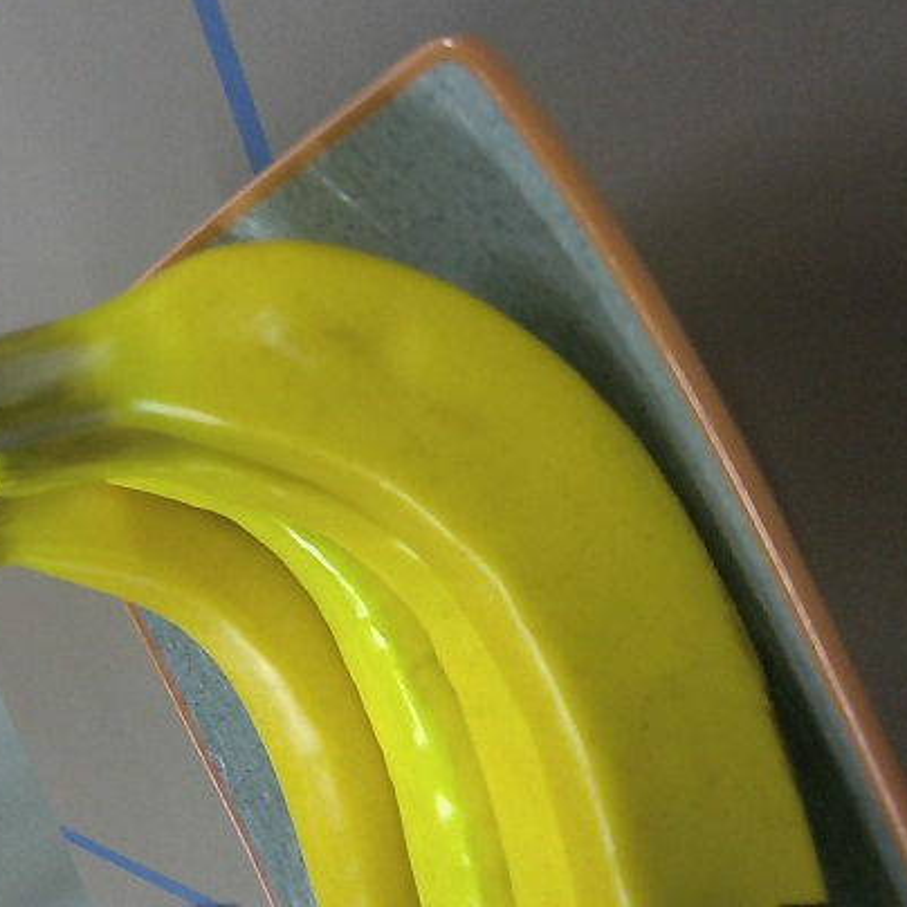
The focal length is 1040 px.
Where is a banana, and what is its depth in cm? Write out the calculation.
Position in the image: (340, 402)
Opposite edges: (97, 308), (806, 826)
Apparent size = √((806 − 97)² + (826 − 308)²) = 878 px
Actual size ≈ 11.3 cm
Distance = focal length × actual size / apparent size = 1040 × 11.3 / 878 = 13.4 cm
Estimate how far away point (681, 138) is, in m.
0.202
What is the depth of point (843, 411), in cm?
19.9
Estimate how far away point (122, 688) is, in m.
0.478
